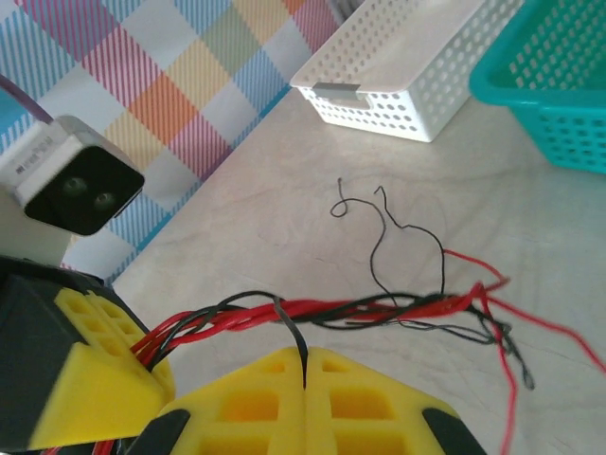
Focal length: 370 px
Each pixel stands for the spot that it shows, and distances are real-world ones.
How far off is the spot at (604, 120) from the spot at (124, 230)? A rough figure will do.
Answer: 26 in
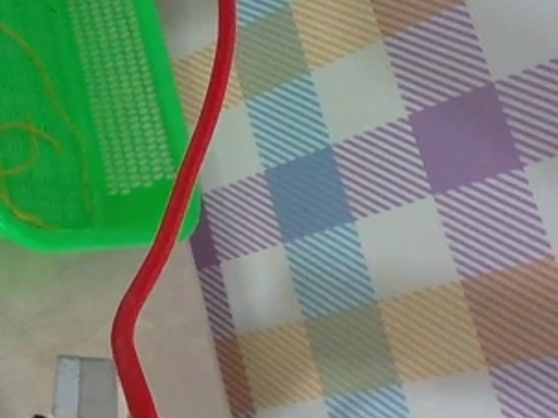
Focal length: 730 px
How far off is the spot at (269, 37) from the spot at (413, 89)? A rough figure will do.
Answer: 7 in
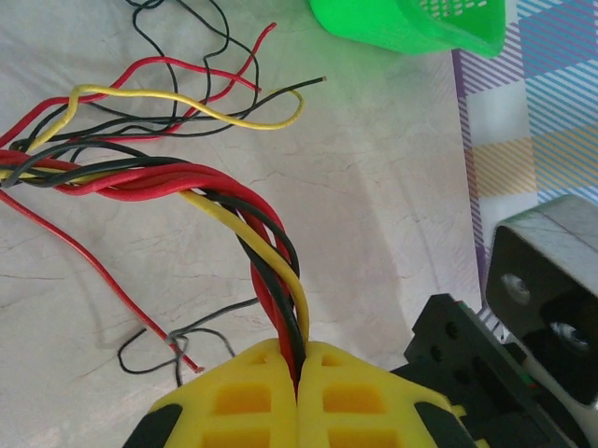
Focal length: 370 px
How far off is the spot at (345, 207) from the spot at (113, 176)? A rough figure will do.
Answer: 11 in
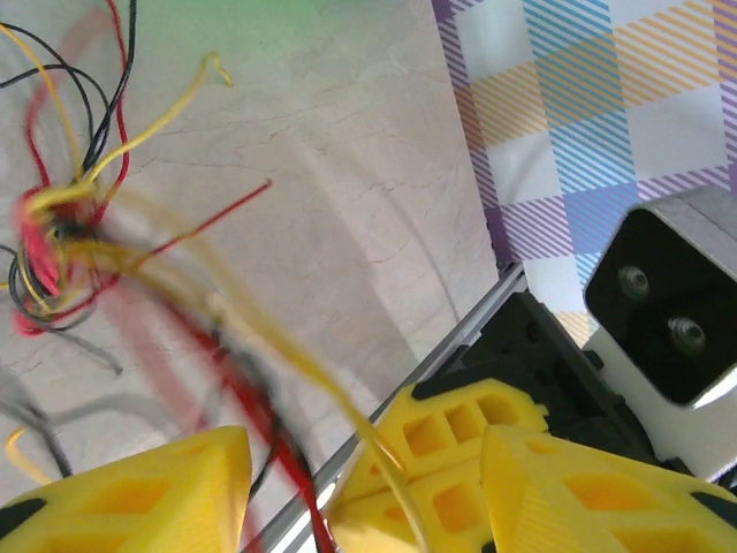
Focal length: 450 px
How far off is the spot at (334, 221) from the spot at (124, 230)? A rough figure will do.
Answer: 7 in
